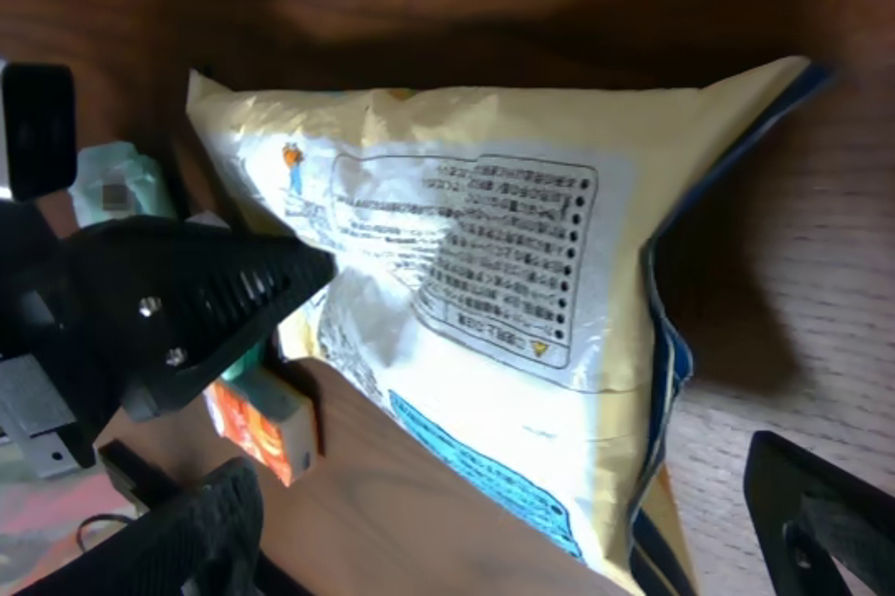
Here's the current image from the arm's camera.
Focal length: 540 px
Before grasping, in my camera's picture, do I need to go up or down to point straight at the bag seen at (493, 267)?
Go up to aim at the bag seen at (493, 267).
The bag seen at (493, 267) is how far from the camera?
The camera is 0.103 meters from the bag seen at (493, 267).
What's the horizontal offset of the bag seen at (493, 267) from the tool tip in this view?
Around 0.001 meters right.
